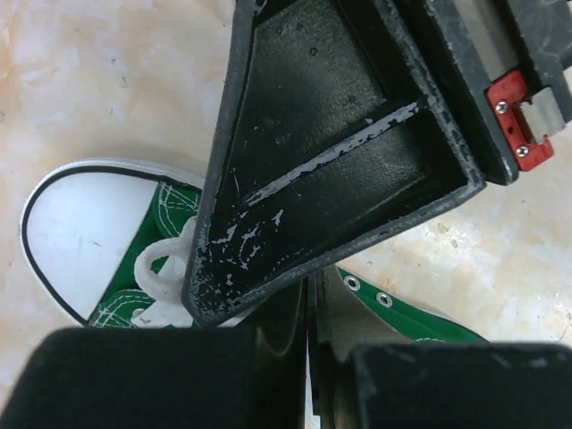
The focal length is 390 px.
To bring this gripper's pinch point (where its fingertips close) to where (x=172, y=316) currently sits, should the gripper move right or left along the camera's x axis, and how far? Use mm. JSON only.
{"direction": "left", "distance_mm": 59}

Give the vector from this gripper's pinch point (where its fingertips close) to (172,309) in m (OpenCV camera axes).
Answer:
(-0.059, 0.021, 0.017)

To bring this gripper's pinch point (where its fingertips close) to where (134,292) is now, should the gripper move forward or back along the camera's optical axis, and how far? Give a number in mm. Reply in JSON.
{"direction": "forward", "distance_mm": 28}

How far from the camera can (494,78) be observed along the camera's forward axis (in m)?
0.07

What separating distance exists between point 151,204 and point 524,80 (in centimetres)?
16.2

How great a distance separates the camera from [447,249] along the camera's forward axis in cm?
23.0

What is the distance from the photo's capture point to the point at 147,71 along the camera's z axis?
226mm

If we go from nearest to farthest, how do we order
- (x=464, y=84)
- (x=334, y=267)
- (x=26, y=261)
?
(x=464, y=84), (x=334, y=267), (x=26, y=261)

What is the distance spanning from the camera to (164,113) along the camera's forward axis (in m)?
0.23

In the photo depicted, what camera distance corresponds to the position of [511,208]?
23.5cm

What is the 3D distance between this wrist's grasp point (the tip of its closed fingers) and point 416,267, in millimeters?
104

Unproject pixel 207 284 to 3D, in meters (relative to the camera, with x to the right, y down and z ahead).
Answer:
(-0.020, 0.018, 0.103)

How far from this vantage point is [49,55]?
22.3cm

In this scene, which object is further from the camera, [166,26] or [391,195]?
[166,26]

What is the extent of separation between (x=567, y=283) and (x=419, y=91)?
0.750 ft

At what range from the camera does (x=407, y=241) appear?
22.8 centimetres

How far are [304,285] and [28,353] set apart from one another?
176mm

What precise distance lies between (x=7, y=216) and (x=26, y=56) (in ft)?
0.29

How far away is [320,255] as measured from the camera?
0.10 m

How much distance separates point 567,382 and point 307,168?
71mm

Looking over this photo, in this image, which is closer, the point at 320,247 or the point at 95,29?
the point at 320,247

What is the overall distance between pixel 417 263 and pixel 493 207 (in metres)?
0.06

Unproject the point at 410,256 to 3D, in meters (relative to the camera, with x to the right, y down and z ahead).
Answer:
(0.075, 0.026, 0.228)

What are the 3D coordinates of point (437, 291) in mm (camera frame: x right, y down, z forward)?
(92, 47, 227)

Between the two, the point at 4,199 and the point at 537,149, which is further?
the point at 4,199

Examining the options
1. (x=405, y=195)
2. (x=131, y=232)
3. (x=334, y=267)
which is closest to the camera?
(x=405, y=195)

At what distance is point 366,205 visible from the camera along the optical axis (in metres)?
0.10
